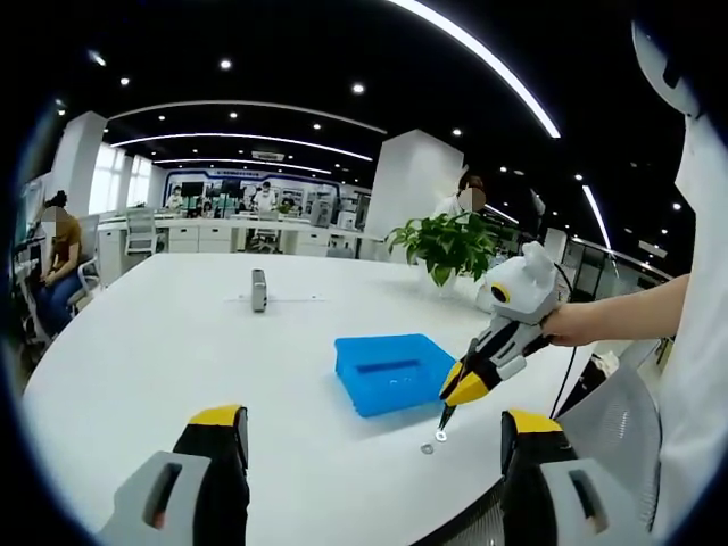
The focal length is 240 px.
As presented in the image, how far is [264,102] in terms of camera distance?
2.344 m

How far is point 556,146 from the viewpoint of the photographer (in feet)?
6.297

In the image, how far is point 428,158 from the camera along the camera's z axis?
109.26 inches

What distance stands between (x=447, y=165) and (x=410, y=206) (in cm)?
88.2

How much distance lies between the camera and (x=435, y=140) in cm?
272.2

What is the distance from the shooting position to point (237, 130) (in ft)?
10.270

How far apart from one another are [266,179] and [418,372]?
18.686 ft

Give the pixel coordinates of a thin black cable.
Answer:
[564,381]

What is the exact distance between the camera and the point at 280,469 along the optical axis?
174mm

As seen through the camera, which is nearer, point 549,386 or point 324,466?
point 324,466

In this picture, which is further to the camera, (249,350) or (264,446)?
(249,350)

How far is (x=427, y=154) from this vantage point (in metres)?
2.747

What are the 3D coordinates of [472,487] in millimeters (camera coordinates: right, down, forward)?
(102, 207, 180)

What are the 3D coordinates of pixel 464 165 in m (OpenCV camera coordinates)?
(1.406, -2.089, 3.306)

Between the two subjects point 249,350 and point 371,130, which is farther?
point 371,130

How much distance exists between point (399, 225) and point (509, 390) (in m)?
2.792

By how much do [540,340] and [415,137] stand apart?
3.236 m

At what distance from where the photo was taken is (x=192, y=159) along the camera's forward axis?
373.5 centimetres
